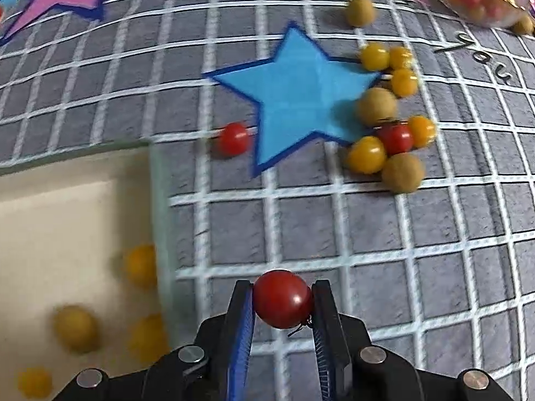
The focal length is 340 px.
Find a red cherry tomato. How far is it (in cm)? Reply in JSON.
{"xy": [281, 295], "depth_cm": 11.4}
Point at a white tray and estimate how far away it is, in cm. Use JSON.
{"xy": [35, 238], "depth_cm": 17.8}
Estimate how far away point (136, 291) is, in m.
0.17
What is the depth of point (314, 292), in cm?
11.4
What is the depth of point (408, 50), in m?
0.22
